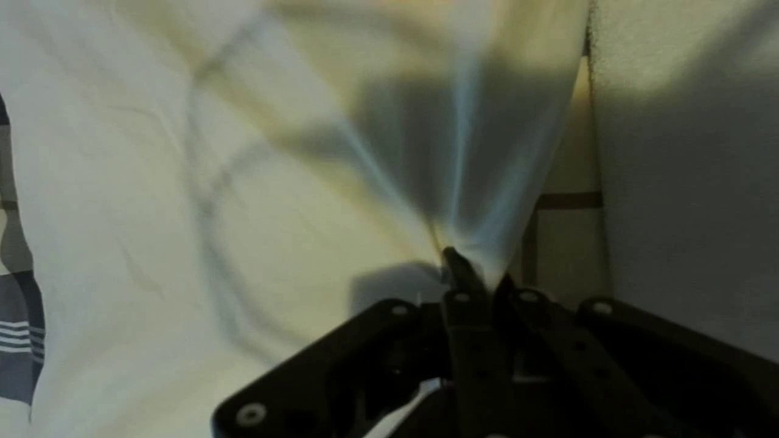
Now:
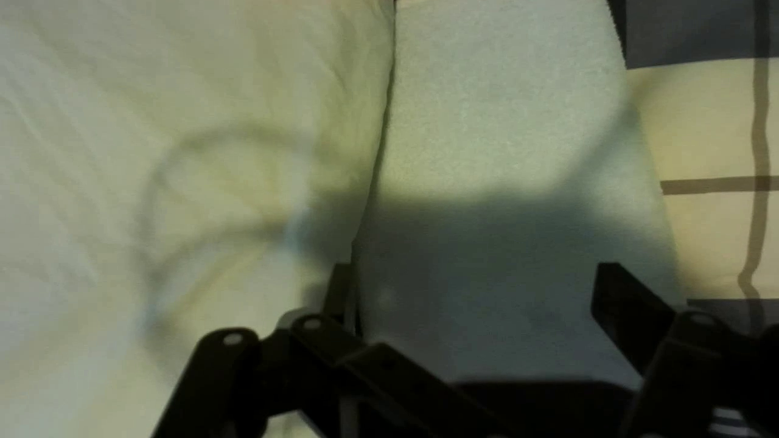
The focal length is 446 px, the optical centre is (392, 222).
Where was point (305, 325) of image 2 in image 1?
on the gripper
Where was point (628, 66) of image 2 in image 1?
out of view
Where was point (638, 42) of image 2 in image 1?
out of view
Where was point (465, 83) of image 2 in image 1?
out of view
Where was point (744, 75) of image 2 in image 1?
out of view
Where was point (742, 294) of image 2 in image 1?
out of view
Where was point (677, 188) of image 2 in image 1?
out of view
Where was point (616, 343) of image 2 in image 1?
on the gripper
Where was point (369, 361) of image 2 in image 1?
on the gripper
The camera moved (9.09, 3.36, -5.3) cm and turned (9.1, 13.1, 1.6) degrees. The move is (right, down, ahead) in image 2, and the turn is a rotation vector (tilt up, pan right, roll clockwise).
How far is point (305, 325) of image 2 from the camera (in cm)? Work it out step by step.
In image 1: it moves with the camera, so can't triangulate
Depth ≈ 11.4 cm
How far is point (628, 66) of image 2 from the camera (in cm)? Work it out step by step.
In image 1: out of view, so can't triangulate
Depth ≈ 28.7 cm
